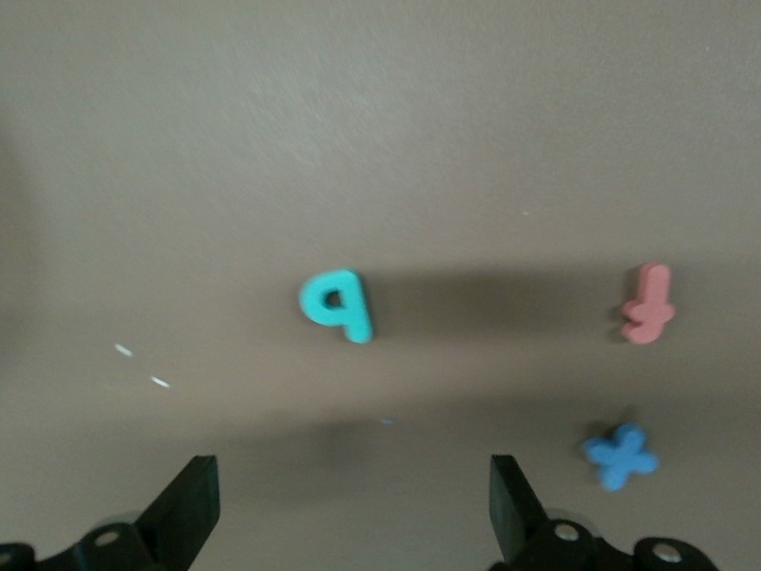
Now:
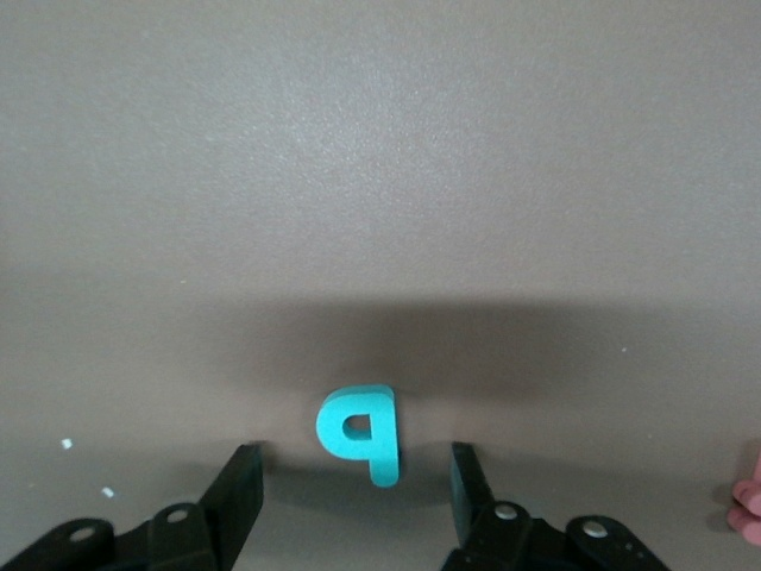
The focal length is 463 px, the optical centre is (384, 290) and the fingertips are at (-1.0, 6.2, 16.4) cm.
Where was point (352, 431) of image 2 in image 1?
[329, 303]
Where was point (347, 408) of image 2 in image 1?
[323, 286]
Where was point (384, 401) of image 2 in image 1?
[352, 279]
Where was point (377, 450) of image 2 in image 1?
[351, 316]
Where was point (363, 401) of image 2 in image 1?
[335, 280]
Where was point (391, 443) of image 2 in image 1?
[362, 309]
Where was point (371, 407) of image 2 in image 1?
[342, 284]
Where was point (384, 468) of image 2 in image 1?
[359, 330]
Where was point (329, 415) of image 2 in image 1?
[310, 293]
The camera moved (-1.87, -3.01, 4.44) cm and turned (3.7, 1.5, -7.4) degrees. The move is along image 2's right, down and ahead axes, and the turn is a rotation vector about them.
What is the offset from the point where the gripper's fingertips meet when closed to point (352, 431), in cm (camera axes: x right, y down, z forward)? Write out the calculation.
Same point in image 1: (329, 303)
Lens distortion: small
Corrected for the turn = (329, 303) rotated by (-3.7, -1.5, 7.4) degrees = (313, 325)
Parallax in y = 325 - 431 = -106 px
Pixels from centre = 325 - 290 = 35 px
Depth = (focal length × move down - pixels from centre × move ahead) / parallax = (463 × (-3.01) - 35 × 4.44) / (-106) = (-1393.63 - 155.4) / (-106) = -1549.03 / (-106) = 14.6 cm
Right of the camera = (x - centre x) × depth / focal length = (352 - 384) × 14.6 / 463 = -1.0 cm
Down from the camera = (y - centre y) × depth / focal length = (431 - 290) × 14.6 / 463 = 4.4 cm
Offset = (right, down, depth) - fingertips = (-1.0, 4.4, 14.6) - (-1.0, 6.2, 16.4) = (0.0, -1.8, -1.8) cm
Between the fingers? no
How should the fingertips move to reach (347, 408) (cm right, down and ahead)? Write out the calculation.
Same point in image 1: (323, 286)
Lens distortion: small
Corrected for the turn = (323, 286) rotated by (-3.7, -1.5, 7.4) degrees = (310, 307)
Parallax in y = 307 - 408 = -101 px
Pixels from centre = 307 - 290 = 17 px
Depth = (focal length × move down - pixels from centre × move ahead) / parallax = (463 × (-3.01) - 17 × 4.44) / (-101) = (-1393.63 - 75.48) / (-101) = -1469.11 / (-101) = 14.5 cm
Right of the camera = (x - centre x) × depth / focal length = (347 - 384) × 14.5 / 463 = -1.2 cm
Down from the camera = (y - centre y) × depth / focal length = (408 - 290) × 14.5 / 463 = 3.7 cm
Offset = (right, down, depth) - fingertips = (-1.2, 3.7, 14.5) - (-1.0, 6.2, 16.4) = (-0.2, -2.5, -1.9) cm
Between the fingers? no
